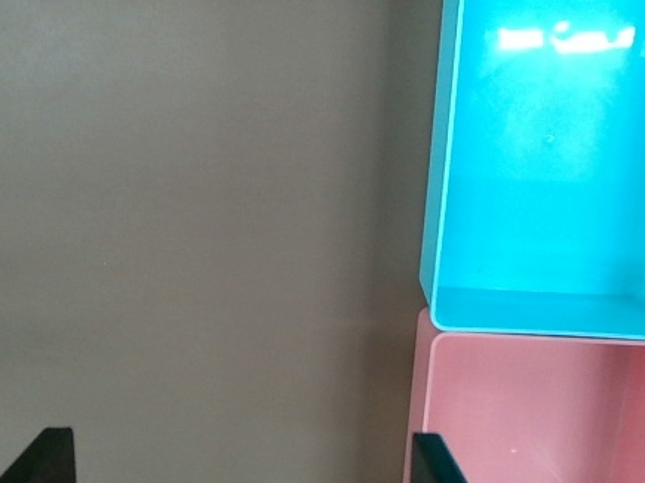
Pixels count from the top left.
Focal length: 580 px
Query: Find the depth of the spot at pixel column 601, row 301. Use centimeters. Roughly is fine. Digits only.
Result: 57
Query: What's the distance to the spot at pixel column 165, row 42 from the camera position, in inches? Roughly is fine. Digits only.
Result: 21
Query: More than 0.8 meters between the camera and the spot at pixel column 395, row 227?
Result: no
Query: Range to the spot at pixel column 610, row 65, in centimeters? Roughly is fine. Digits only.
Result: 54
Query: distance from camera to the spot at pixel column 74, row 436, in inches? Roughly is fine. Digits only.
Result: 24
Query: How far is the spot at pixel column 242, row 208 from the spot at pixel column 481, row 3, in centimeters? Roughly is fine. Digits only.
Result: 29
